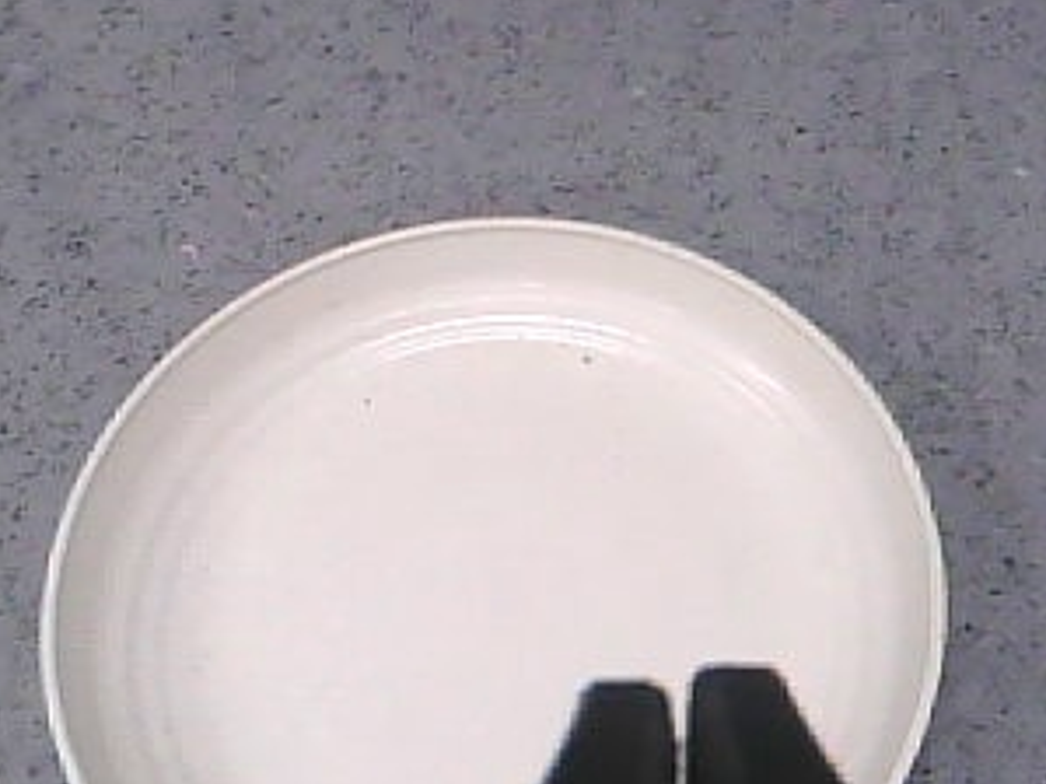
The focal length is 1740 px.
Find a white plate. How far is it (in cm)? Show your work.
Position in the image: (470, 470)
Edges: (61, 742), (895, 424)
Size in pixels = sqrt((895 - 61)^2 + (742 - 424)^2) = 893 px
Real size: about 19.4 cm
Depth = focal length * real size / size in pixels = 1740 * 19.4 / 893 = 37.8 cm
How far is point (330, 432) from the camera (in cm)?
42.0
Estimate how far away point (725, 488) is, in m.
0.42
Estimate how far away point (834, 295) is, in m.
0.46
